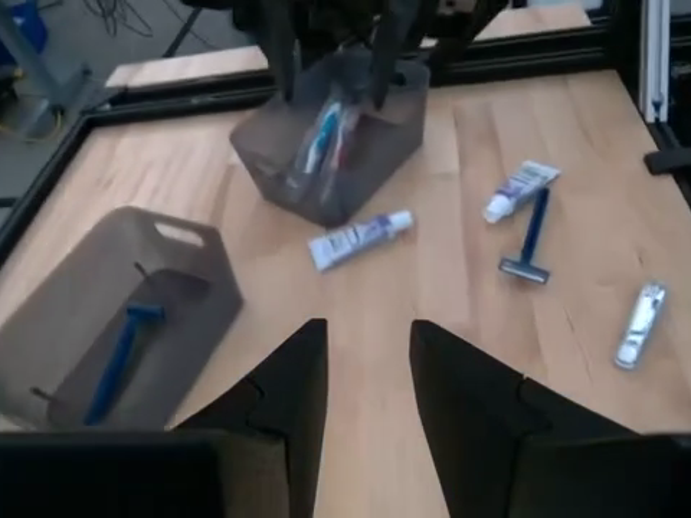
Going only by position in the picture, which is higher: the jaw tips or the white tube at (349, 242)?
the white tube at (349, 242)

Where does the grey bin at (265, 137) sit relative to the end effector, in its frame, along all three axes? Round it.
8 centimeters to the left; 1 centimeter up; 44 centimeters forward

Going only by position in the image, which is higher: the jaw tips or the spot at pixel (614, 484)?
the jaw tips

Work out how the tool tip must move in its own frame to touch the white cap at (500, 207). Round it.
15 centimeters to the right; 4 centimeters down; 33 centimeters forward

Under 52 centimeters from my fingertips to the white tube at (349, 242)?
yes

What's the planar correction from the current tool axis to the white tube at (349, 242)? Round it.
1 centimeter to the right and 8 centimeters down

